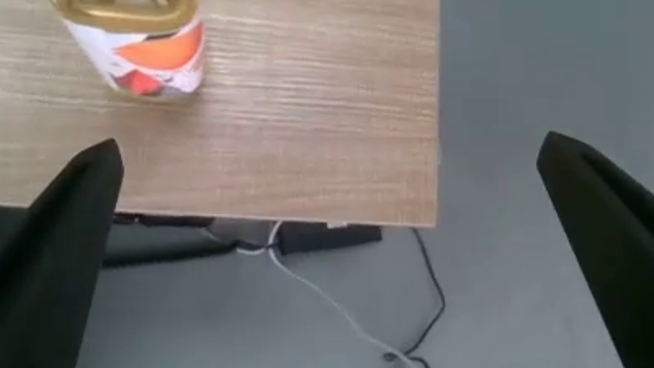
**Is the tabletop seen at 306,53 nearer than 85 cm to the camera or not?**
Yes.

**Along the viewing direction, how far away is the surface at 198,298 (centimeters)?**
The surface at 198,298 is at a depth of 102.4 cm.

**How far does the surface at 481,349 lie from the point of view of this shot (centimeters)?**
The camera is separated from the surface at 481,349 by 114.3 cm.

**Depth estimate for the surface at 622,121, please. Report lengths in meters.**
The range from the camera to the surface at 622,121 is 1.234 m.

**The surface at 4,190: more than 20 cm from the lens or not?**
Yes.

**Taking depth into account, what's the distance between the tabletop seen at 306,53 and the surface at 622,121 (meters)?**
A straight line from the tabletop seen at 306,53 to the surface at 622,121 would be 1.105 m long.

